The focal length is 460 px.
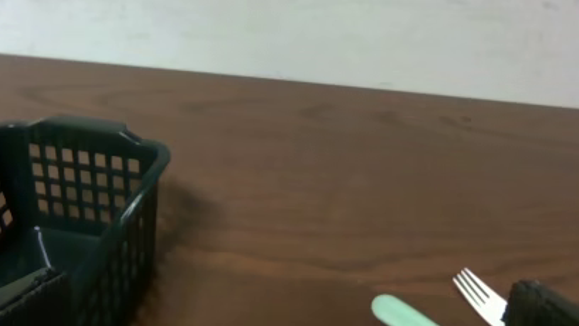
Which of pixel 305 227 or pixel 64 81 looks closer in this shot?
pixel 305 227

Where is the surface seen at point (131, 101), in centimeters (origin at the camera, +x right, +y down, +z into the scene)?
(-18.5, -7.2, 53.3)

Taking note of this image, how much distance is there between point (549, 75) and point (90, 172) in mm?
547

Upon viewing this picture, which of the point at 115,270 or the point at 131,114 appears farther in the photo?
the point at 131,114

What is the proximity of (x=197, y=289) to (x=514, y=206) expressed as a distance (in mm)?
288

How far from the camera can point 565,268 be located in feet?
1.16

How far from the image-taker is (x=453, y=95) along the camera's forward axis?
1.976 ft

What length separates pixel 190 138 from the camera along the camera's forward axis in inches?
18.62

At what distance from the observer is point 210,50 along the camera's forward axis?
22.75 inches

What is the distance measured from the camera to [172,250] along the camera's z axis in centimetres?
34.0

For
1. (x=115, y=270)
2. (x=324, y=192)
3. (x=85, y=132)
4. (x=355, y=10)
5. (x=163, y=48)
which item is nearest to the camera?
(x=115, y=270)

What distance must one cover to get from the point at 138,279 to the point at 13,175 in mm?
118

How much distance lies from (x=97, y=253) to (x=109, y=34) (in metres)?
0.42

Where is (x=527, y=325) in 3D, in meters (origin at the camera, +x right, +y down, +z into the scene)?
(0.044, 0.030, 0.087)

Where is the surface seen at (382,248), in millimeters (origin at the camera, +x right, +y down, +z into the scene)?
(71, 66, 358)

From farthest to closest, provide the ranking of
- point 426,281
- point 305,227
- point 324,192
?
point 324,192, point 305,227, point 426,281

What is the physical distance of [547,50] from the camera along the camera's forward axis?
1.832 feet

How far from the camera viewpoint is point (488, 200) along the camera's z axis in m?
0.42

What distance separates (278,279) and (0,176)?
0.666 ft

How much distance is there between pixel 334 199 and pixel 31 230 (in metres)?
0.24

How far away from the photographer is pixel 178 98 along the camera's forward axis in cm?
54.5

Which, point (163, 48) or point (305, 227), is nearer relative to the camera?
point (305, 227)

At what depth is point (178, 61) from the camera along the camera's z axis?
1.937 ft
